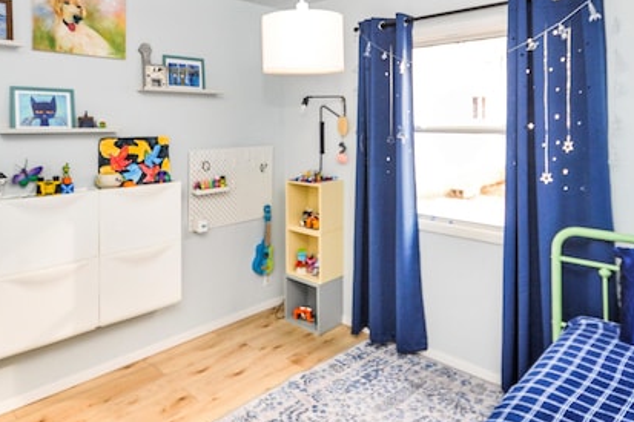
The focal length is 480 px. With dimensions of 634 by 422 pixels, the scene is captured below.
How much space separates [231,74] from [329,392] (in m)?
2.20

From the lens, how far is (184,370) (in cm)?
299

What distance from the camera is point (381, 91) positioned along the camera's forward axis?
3.00m

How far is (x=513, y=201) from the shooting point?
2.49 m

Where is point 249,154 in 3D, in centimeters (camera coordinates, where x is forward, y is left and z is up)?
(356, 51, 43)

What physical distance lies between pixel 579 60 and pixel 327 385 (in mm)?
2130

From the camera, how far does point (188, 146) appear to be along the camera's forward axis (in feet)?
10.5

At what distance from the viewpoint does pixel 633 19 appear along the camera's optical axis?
212cm

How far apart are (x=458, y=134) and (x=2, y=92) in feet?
8.44

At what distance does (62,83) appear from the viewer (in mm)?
2583

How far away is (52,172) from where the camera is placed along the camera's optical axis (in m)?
2.61

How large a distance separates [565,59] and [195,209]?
239 centimetres

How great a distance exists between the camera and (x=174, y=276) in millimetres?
3087

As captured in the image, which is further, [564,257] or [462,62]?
[462,62]

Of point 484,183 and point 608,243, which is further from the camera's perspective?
point 484,183

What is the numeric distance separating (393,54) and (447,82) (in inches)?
15.8

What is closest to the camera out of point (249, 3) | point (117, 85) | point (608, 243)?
point (608, 243)

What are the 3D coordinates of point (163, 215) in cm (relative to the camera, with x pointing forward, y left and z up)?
(296, 95, -2)

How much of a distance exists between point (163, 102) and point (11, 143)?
3.00 feet

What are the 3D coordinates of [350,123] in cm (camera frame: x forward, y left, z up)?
(334, -24, 62)

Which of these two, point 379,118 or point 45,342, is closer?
point 45,342

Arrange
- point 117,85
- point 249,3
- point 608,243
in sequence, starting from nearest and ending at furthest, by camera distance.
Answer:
point 608,243 → point 117,85 → point 249,3

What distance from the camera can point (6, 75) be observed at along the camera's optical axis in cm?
238
